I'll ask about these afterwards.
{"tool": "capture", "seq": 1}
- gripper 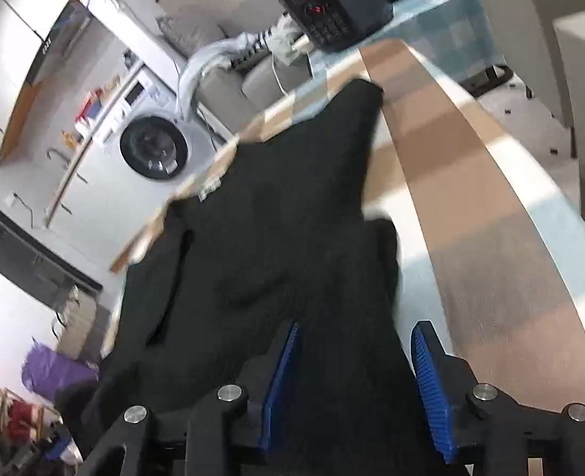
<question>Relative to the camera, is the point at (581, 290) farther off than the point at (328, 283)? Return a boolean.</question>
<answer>false</answer>
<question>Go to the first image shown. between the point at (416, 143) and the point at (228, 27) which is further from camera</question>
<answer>the point at (228, 27)</answer>
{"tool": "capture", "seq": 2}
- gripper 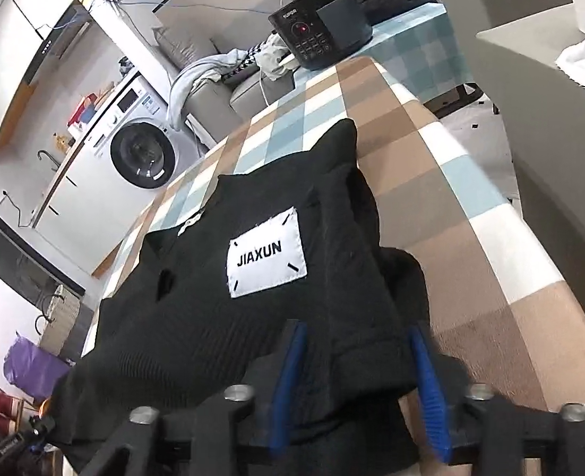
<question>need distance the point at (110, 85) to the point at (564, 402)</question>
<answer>247.7 cm</answer>
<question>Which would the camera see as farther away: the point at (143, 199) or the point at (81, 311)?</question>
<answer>the point at (143, 199)</answer>
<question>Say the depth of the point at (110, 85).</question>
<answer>180.6 cm</answer>
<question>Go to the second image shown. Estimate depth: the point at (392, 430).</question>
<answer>12.5 cm</answer>
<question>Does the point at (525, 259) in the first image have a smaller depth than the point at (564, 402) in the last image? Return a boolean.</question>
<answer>false</answer>
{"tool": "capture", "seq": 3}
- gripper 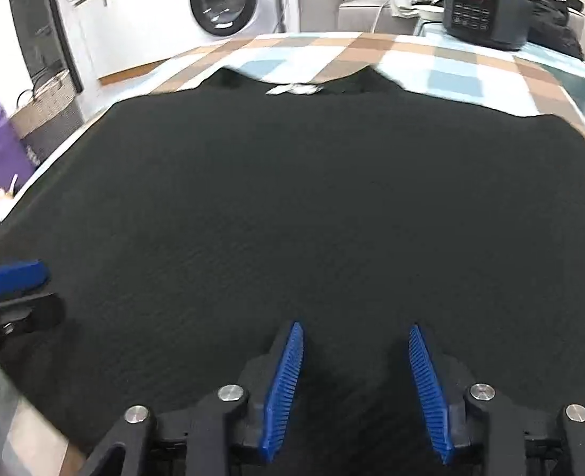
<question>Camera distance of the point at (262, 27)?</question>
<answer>164.5 cm</answer>
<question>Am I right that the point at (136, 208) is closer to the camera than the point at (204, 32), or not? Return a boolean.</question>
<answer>true</answer>
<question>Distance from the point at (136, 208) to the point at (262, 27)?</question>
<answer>187.0 cm</answer>
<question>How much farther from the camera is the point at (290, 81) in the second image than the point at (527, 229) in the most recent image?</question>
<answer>136.8 cm</answer>
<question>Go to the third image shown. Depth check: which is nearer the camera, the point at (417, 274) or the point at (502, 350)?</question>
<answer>the point at (502, 350)</answer>
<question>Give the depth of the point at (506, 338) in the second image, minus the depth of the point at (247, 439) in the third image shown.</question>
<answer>6.6 cm</answer>
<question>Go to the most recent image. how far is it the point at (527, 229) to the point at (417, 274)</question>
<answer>7.6 cm</answer>
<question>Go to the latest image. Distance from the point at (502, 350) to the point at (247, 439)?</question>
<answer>11.0 cm</answer>
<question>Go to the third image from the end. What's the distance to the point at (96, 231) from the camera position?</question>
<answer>252.9 cm</answer>
